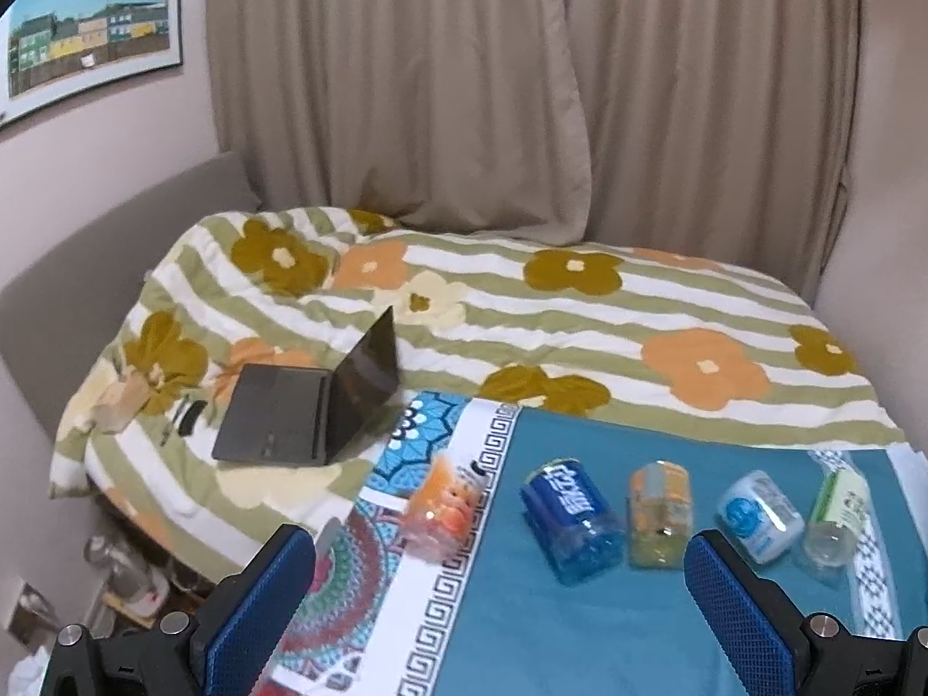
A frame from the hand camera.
After turning this image 90 degrees to the right, is the pale green cup at [835, 513] in the bottom or top half? Return JSON.

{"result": "bottom"}

If you rotated the image a full 360 degrees, which side of the yellow cup at [659, 513] would the orange cup at [443, 513] be on, left or right? Return JSON.

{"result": "left"}

A cursor meant for the dark blue cup at [572, 520] was placed on the pale green cup at [835, 513] by mistake. Which direction, as seen in this photo, corrects it: left or right? Return JSON.

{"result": "left"}

If a push sent the yellow cup at [659, 513] sliding toward the orange cup at [443, 513], which direction would it head from the camera's viewpoint, right or left? Return JSON.

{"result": "left"}

If you trim the photo inward from its left edge, which gets cut off first, the dark blue cup at [572, 520] or the open laptop at [315, 406]? Return JSON.

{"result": "the open laptop"}

